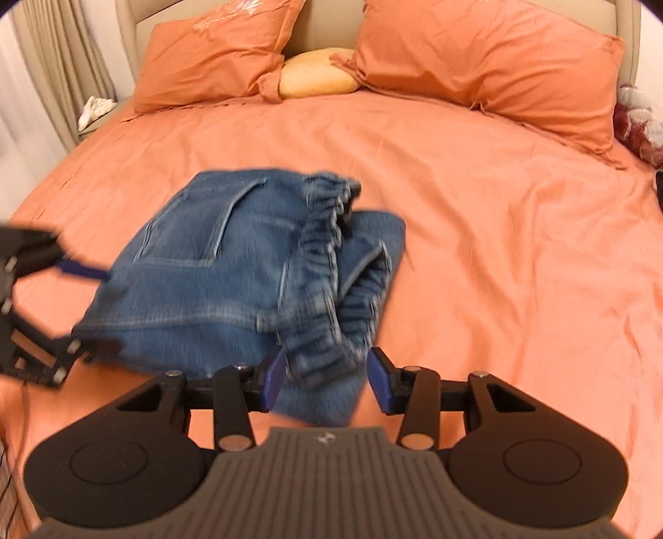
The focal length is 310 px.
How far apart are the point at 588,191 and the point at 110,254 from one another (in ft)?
2.434

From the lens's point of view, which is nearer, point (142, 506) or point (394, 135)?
point (142, 506)

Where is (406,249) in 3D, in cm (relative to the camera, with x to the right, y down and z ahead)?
(7.9, -3.3, 31.7)

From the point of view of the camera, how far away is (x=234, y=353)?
204 millimetres

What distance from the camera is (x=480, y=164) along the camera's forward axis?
39.9 cm

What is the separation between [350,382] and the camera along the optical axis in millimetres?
228

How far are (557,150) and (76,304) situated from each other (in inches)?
32.55

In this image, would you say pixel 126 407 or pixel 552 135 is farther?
pixel 552 135

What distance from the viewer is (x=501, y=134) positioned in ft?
1.494

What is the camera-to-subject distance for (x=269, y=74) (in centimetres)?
63.8

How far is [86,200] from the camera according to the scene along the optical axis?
1.670ft

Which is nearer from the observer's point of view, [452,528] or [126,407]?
[452,528]

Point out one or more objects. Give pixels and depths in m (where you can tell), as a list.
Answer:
- yellow cushion (319,76): 0.608 m
- curtain (45,70)
- beige headboard (323,25): 0.658 m
- waistband (331,331)

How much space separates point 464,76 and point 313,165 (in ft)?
1.260

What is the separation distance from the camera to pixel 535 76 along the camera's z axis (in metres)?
0.409

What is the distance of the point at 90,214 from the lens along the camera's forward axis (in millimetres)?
467

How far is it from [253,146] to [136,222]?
238 mm

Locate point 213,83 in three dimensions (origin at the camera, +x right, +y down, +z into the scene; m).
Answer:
(-0.311, -0.523, 0.659)
